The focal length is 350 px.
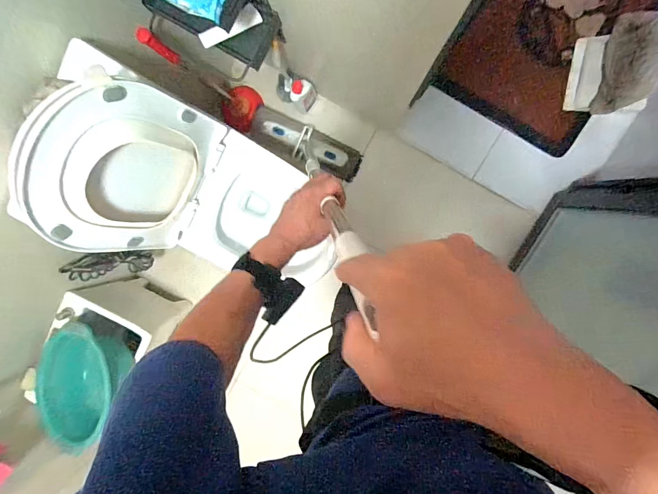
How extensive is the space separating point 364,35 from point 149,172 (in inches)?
36.37

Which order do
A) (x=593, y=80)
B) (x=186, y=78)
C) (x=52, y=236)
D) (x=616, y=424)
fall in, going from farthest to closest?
(x=593, y=80)
(x=186, y=78)
(x=52, y=236)
(x=616, y=424)

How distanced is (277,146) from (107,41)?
2.034 feet

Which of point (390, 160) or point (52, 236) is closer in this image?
point (52, 236)

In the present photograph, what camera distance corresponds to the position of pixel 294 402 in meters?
0.550

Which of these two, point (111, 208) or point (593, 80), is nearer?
point (111, 208)

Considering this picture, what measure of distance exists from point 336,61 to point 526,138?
0.753 meters

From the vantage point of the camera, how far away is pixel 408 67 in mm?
1281

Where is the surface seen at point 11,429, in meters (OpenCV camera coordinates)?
(-1.034, 0.592, 1.132)

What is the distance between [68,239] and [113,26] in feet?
1.793

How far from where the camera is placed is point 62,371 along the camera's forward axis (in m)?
1.075

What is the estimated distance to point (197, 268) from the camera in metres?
1.717

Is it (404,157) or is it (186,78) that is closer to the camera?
(186,78)

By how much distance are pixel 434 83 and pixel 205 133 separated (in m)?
0.825

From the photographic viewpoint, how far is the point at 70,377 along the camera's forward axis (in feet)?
3.576

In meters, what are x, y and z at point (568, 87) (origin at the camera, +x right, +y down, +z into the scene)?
(0.837, -0.558, 1.217)

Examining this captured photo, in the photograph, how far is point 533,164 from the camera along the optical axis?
4.018 ft

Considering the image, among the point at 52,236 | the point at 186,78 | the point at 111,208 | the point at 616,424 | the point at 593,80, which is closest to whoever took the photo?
the point at 616,424

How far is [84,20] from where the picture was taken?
31.81 inches

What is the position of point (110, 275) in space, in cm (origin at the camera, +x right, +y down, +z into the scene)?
(-74.9, 9.8, 119.1)

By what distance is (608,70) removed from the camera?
1135 millimetres

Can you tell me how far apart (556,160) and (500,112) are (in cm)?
26.0

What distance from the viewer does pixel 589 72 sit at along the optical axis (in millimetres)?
1170
